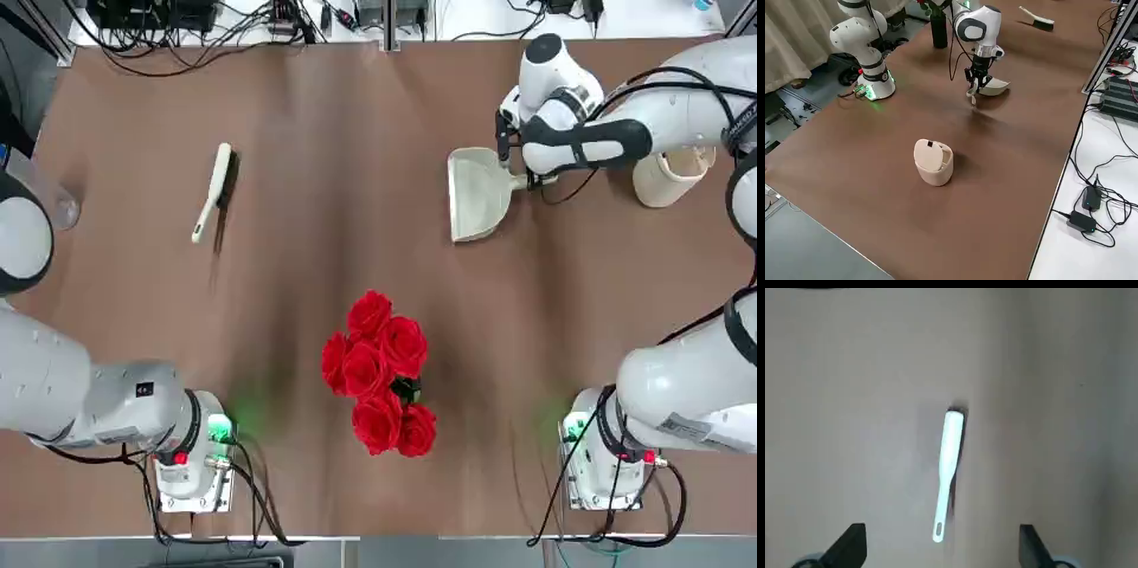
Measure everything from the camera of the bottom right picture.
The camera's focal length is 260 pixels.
> my fingertips and the brush seen at (x=947, y=470), less than 40in apart? Answer yes or no.
yes
